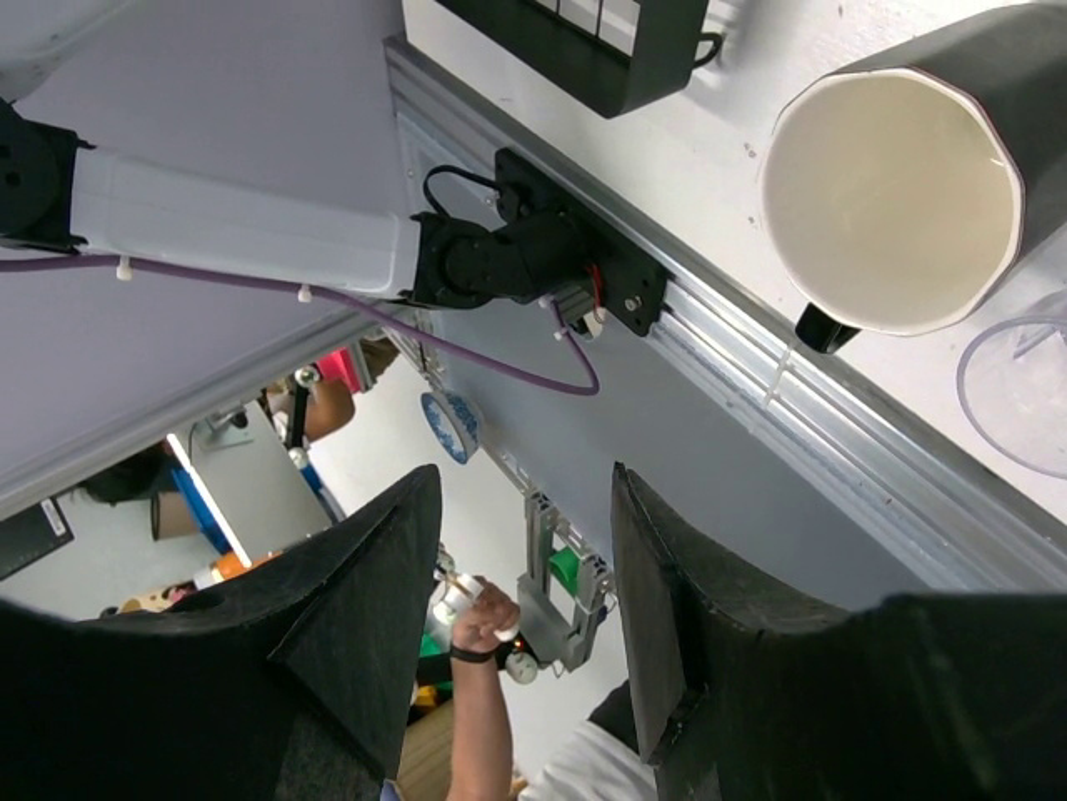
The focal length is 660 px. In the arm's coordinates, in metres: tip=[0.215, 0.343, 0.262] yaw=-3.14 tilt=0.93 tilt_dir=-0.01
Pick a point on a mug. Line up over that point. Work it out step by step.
Mug: pixel (917, 166)
Spot straight below the gripper: (1064, 145)
Gap right in the picture ≈ -0.026 m
Gap up in the picture ≈ -0.002 m
Picture right, in the arm's axes = (cos(yaw), sin(yaw)) = (cos(-3.14), sin(-3.14)) = (-1.000, -0.002)
Picture up, in the arm's axes = (-sin(yaw), cos(yaw)) = (0.002, -1.000)
Move = gap right * picture right + gap up * picture up = -0.026 * (-1.000, -0.002) + (-0.002) * (0.002, -1.000) = (0.026, 0.002) m
Goal = tip + move = (0.215, 0.343) + (0.026, 0.002) = (0.241, 0.345) m
Distance to move = sqrt(0.026^2 + 0.002^2) = 0.026 m
Lined up to begin with (within 0.02 m)? 0.026 >= 0.02, so no
